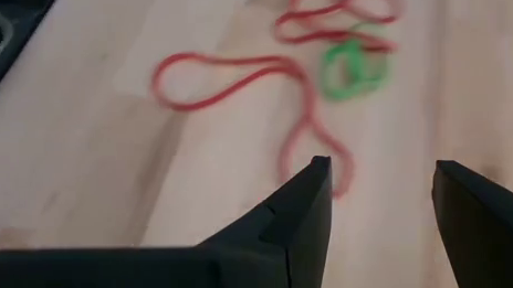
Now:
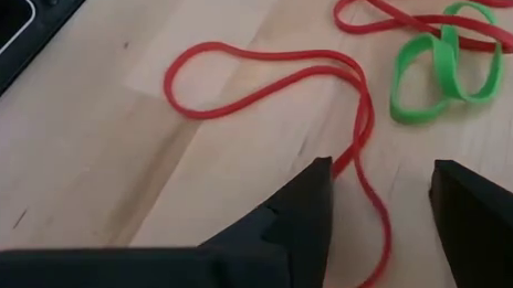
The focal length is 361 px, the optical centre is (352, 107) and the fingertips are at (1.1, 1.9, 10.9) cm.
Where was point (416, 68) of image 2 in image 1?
[335, 65]
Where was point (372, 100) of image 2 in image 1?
[310, 87]
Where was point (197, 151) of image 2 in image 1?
[191, 135]
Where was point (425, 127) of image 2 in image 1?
[345, 101]
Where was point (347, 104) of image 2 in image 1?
[293, 91]
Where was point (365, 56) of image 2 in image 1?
[300, 59]
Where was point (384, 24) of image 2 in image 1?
[310, 37]
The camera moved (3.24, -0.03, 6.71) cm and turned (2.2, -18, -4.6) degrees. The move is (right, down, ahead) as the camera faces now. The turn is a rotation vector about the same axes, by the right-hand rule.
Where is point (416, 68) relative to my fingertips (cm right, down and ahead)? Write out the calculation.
Match in image 1: (335, 65)
Lens distortion: small
Without the rotation = (335, 65) rotated by (-2.2, 18, 4.6) degrees = (454, 81)
Parallax in x = 454 - 416 = 38 px
Pixels from centre = 454 - 352 = 102 px
Depth = (focal length × move right - pixels from centre × move ahead) / parallax = (361 × 3.24 - 102 × 6.71) / 38 = (1169.64 - 684.42) / 38 = 485.22 / 38 = 12.8 cm
Right of the camera = (x - centre x) × depth / focal length = (416 - 352) × 12.8 / 361 = 2.3 cm
Down from the camera = (y - centre y) × depth / focal length = (68 - 107) × 12.8 / 361 = -1.4 cm
From the fingertips = (right, down, depth) - fingertips = (2.3, -1.4, 12.8) - (1.1, 1.9, 10.9) = (1.2, -3.3, 1.9) cm
Is that point where the fingertips would close? no
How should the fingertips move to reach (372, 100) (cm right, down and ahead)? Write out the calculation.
Match in image 1: (310, 87)
Lens distortion: small
Without the rotation = (310, 87) rotated by (-2.2, 18, 4.6) degrees = (426, 102)
Parallax in x = 426 - 372 = 54 px
Pixels from centre = 426 - 352 = 74 px
Depth = (focal length × move right - pixels from centre × move ahead) / parallax = (361 × 3.24 - 74 × 6.71) / 54 = (1169.64 - 496.54) / 54 = 673.1 / 54 = 12.5 cm
Right of the camera = (x - centre x) × depth / focal length = (372 - 352) × 12.5 / 361 = 0.7 cm
Down from the camera = (y - centre y) × depth / focal length = (100 - 107) × 12.5 / 361 = -0.2 cm
From the fingertips = (right, down, depth) - fingertips = (0.7, -0.2, 12.5) - (1.1, 1.9, 10.9) = (-0.4, -2.1, 1.6) cm
Is that point where the fingertips would close? no
